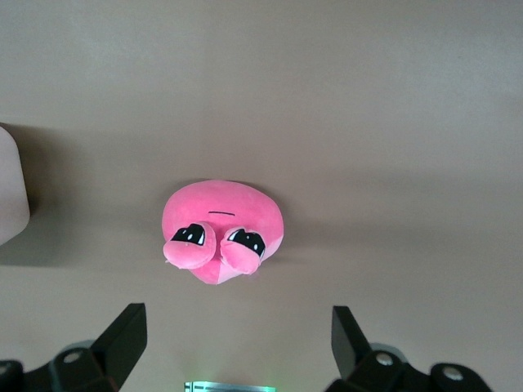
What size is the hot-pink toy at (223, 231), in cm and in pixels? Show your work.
True span ≈ 17.7 cm
Endpoints: (163, 231), (283, 231)
Span in pixels = 283 - 163 = 120 px
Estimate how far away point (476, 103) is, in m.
0.49
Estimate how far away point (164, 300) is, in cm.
60.6
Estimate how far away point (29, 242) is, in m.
0.57
